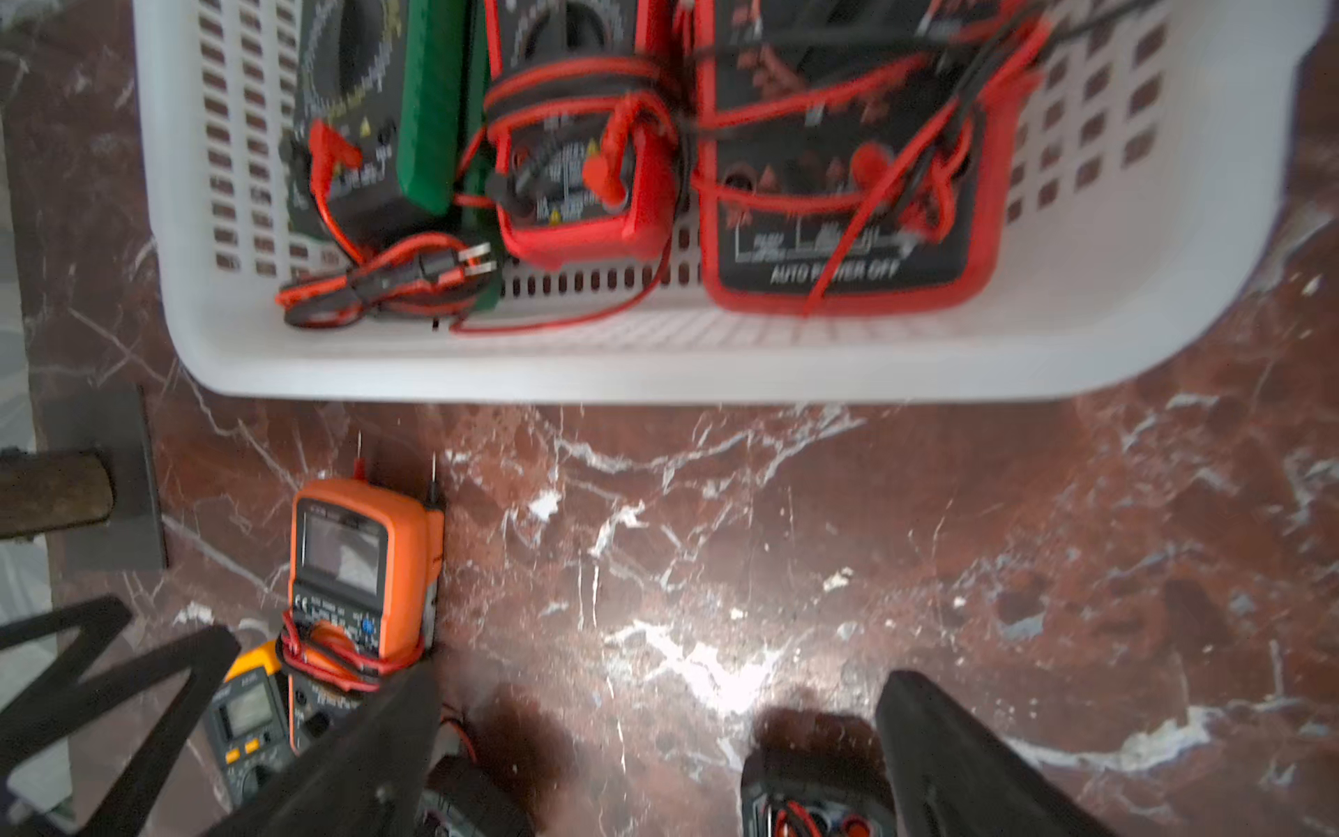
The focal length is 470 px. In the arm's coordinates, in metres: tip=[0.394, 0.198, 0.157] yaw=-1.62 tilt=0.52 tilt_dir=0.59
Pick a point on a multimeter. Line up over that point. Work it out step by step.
Multimeter: at (248, 707)
Going straight down, the gripper lands at: (752, 515)
Error right in the image ~ -0.325 m
Error up in the image ~ -0.142 m
Image right, in the arm's axes = (cos(yaw), sin(yaw)) = (cos(-1.62), sin(-1.62)) = (-0.049, -0.999)
Image up, in the arm's axes = (-sin(yaw), cos(yaw)) = (0.999, -0.049)
Move = error right * image right + error up * image up = -0.325 * (-0.049, -0.999) + (-0.142) * (0.999, -0.049) = (-0.126, 0.332) m
Goal = tip + move = (0.394, 0.198) + (-0.126, 0.332) = (0.268, 0.530) m
Length of the move = sqrt((-0.126)**2 + 0.332**2) = 0.355 m
Lined up before the move (within 0.02 m)? 0.355 >= 0.02, so no
